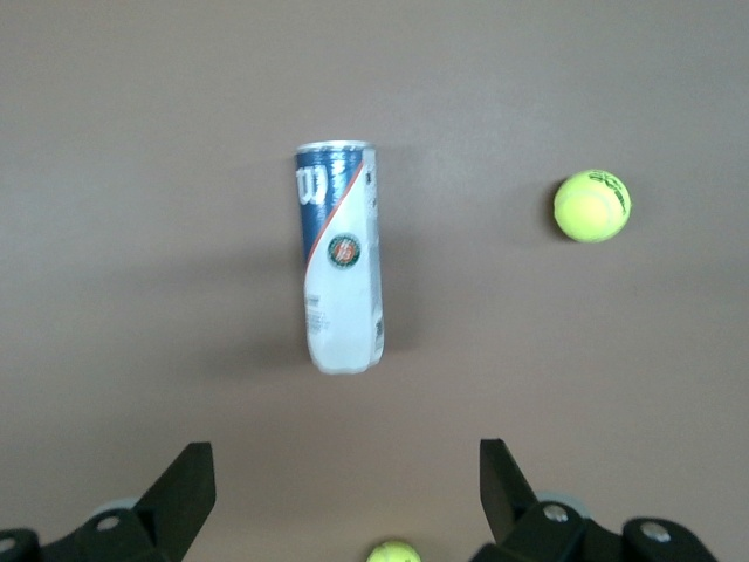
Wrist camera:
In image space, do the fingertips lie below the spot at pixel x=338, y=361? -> yes
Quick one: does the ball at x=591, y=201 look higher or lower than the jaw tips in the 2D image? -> higher
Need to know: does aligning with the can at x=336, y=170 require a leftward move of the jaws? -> yes
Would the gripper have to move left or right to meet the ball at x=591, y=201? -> right
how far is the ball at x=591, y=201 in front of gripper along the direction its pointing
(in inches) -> 10.2 in
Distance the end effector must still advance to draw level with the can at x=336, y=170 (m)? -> 0.244 m
